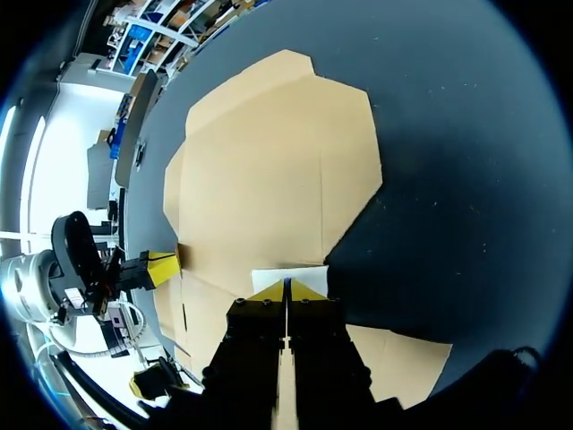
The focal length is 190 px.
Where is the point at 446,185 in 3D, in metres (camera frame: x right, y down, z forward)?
(0.081, -0.015, 0.071)

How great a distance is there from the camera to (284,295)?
0.305ft

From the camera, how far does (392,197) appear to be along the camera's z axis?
3.47 inches

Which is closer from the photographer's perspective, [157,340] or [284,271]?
[284,271]

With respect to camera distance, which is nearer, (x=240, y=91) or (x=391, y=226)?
(x=391, y=226)

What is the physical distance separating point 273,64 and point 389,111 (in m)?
0.117

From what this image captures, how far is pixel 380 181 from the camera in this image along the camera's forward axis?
9.1 cm

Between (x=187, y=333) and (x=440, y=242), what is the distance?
315 millimetres

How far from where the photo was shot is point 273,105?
133 millimetres

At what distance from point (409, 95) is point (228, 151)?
0.151m

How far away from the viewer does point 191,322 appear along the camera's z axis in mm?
203

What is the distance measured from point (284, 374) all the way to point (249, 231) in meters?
0.127

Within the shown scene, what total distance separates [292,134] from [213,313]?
0.187 metres

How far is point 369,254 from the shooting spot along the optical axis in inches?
3.70

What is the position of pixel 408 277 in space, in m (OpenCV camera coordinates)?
(0.063, 0.033, 0.081)

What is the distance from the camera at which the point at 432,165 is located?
2.95 inches

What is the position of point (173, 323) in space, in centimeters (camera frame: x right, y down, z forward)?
(-19.5, 18.4, 23.7)

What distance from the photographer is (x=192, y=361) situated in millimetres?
216

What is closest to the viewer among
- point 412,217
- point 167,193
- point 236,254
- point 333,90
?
point 412,217

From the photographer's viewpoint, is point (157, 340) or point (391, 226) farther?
point (157, 340)

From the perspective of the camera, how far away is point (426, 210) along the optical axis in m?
0.077

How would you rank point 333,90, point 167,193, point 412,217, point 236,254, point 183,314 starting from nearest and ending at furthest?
point 412,217 < point 333,90 < point 236,254 < point 183,314 < point 167,193

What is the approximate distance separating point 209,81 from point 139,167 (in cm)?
38.2
